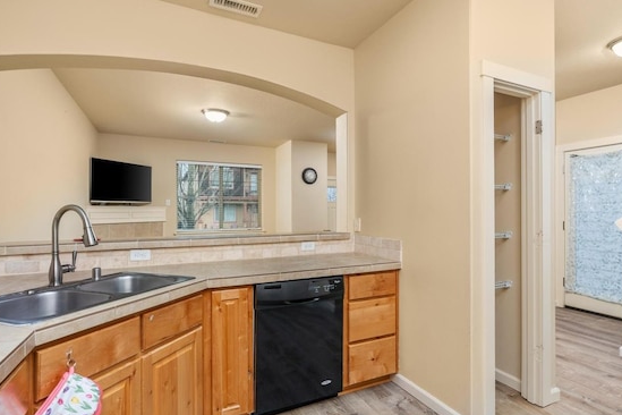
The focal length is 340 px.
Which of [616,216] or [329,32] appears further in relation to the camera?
[616,216]

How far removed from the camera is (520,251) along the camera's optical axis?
2229 mm

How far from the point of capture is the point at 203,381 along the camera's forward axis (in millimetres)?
1849

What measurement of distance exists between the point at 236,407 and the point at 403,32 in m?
2.61

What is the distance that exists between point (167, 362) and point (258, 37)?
2233 millimetres

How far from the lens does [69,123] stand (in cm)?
438

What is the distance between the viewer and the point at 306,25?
2552 millimetres

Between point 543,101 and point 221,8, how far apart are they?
7.17 feet

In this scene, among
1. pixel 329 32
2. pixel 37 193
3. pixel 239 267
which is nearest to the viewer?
pixel 239 267

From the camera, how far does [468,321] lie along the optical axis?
1828 millimetres

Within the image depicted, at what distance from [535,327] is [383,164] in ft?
4.80

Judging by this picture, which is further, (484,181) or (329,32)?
(329,32)

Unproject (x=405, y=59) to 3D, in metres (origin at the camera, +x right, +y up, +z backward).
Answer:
(0.65, 1.02, -2.32)

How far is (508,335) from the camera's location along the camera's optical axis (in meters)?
2.30

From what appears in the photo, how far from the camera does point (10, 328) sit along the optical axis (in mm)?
1115

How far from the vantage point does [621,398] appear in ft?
6.83

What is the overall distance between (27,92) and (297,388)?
10.9ft

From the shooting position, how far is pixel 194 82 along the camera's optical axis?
12.5 ft

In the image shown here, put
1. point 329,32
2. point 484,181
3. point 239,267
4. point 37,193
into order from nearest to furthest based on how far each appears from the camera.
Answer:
point 484,181, point 239,267, point 329,32, point 37,193

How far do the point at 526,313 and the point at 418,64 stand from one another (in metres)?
1.77

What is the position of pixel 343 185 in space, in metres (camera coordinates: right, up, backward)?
(0.29, 0.19, -2.94)

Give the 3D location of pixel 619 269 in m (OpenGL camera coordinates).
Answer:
(3.40, -0.68, -3.54)
